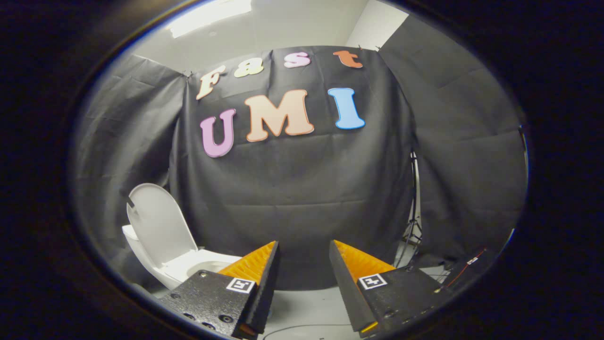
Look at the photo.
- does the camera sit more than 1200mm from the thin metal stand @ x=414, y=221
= no
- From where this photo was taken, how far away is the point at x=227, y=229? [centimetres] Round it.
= 75
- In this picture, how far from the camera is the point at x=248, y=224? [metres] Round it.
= 0.74
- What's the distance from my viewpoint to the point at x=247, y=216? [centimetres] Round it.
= 74
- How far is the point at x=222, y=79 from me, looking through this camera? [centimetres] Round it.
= 78
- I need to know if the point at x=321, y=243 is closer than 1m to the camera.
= yes
